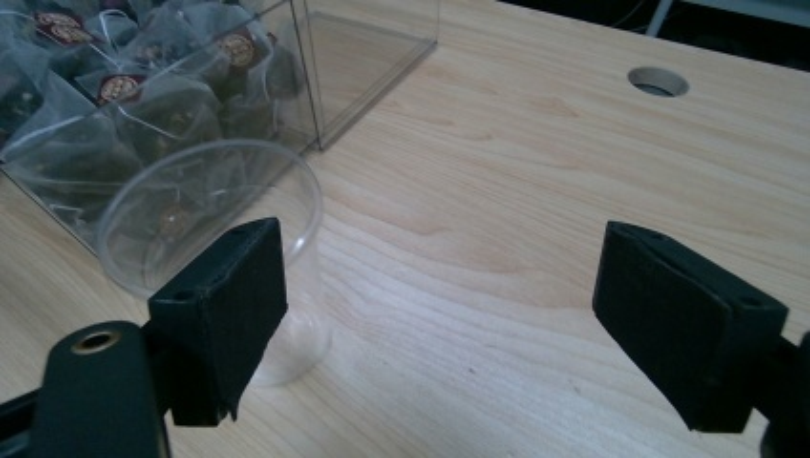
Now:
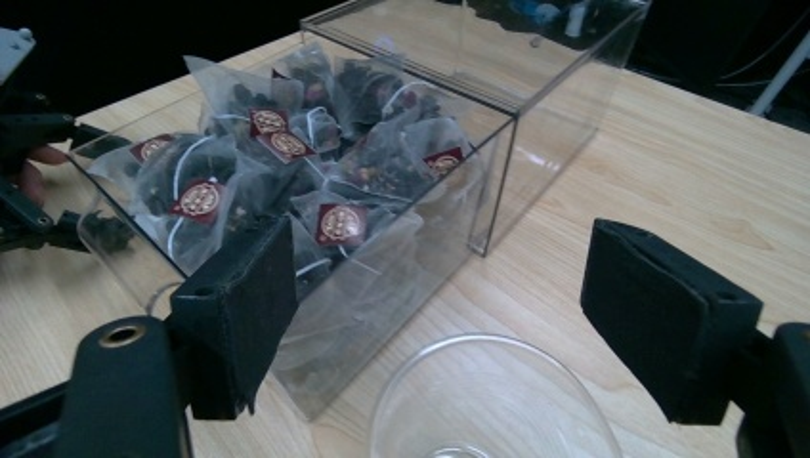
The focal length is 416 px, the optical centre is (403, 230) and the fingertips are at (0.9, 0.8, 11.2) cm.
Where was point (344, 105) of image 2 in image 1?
[145, 10]
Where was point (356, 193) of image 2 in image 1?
[142, 70]
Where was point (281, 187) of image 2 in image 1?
[67, 72]
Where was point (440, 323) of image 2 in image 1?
[279, 209]
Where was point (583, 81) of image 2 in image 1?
out of view
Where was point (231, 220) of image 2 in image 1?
[17, 105]
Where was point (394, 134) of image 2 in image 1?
[171, 14]
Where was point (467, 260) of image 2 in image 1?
[302, 154]
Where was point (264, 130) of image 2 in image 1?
[46, 24]
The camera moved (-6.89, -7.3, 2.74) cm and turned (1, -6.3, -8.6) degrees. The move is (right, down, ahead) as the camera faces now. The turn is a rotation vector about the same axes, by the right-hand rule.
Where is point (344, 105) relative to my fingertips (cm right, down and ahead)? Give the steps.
In image 1: (145, 10)
Lens distortion: small
Without the rotation = (145, 10) rotated by (-1, 6.3, 8.6) degrees = (238, 0)
Disparity in x = 238 - 344 = -106 px
Pixels from centre = 238 - 403 = -165 px
Depth = (focal length × move right - pixels from centre × move ahead) / disparity = (416 × (-6.89) - (-165) × 2.74) / (-106) = (-2866.24 - (-452.1)) / (-106) = -2414.14 / (-106) = 22.8 cm
Right of the camera = (x - centre x) × depth / focal length = (344 - 403) × 22.8 / 416 = -3.2 cm
Down from the camera = (y - centre y) × depth / focal length = (105 - 230) × 22.8 / 416 = -6.9 cm
From the fingertips = (right, down, depth) - fingertips = (-3.2, -6.9, 22.8) - (0.9, 0.8, 11.2) = (-4.1, -7.7, 11.6) cm
Would closing now pinch that exact spot? no
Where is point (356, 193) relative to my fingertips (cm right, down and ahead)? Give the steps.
In image 1: (142, 70)
Lens distortion: small
Without the rotation = (142, 70) rotated by (-1, 6.3, 8.6) degrees = (227, 55)
Disparity in y = 55 - 193 = -138 px
Pixels from centre = 55 - 230 = -175 px
Depth = (focal length × move down - pixels from centre × move ahead) / disparity = (416 × (-7.3) - (-175) × 2.74) / (-138) = (-3036.8 - (-479.5)) / (-138) = -2557.3 / (-138) = 18.5 cm
Right of the camera = (x - centre x) × depth / focal length = (356 - 403) × 18.5 / 416 = -2.1 cm
Down from the camera = (y - centre y) × depth / focal length = (193 - 230) × 18.5 / 416 = -1.6 cm
From the fingertips = (right, down, depth) - fingertips = (-2.1, -1.6, 18.5) - (0.9, 0.8, 11.2) = (-3.0, -2.4, 7.3) cm
Would closing now pinch that exact spot? no
